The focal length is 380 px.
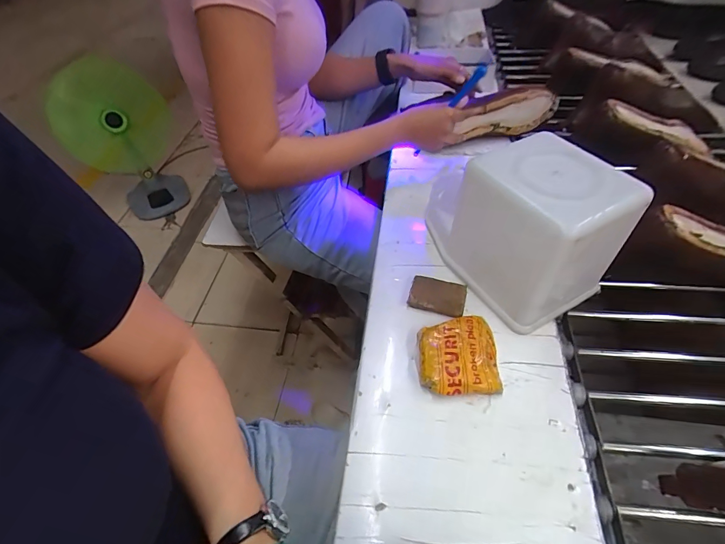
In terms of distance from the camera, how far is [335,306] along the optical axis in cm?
106.7

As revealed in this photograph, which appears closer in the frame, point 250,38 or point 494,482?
point 494,482

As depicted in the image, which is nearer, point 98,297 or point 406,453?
point 98,297

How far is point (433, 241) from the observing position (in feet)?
1.834

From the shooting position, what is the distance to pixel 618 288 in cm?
54.7

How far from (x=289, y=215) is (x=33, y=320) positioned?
557mm

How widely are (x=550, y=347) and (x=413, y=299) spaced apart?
16.8cm

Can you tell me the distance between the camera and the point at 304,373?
1.273 m

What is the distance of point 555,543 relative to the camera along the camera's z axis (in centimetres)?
32.8

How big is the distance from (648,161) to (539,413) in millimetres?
449

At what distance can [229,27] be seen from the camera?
0.445 m

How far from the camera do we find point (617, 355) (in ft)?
1.570

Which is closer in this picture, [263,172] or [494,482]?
[494,482]

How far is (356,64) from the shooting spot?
781mm

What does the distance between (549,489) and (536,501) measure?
18mm

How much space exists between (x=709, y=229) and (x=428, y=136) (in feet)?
1.289

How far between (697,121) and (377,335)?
86.5 centimetres

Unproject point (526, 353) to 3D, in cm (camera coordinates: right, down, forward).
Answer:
(19.0, 9.5, 44.1)

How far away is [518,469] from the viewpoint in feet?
1.200

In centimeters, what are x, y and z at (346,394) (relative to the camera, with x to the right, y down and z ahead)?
(-5.0, 38.2, 119.1)

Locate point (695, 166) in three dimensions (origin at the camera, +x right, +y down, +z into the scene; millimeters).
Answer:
(496, -157, 568)

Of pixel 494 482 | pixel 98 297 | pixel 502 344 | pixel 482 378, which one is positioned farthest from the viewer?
pixel 502 344

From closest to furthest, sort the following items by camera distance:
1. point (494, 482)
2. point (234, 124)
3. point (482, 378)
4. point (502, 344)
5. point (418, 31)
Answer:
point (494, 482) → point (482, 378) → point (502, 344) → point (234, 124) → point (418, 31)
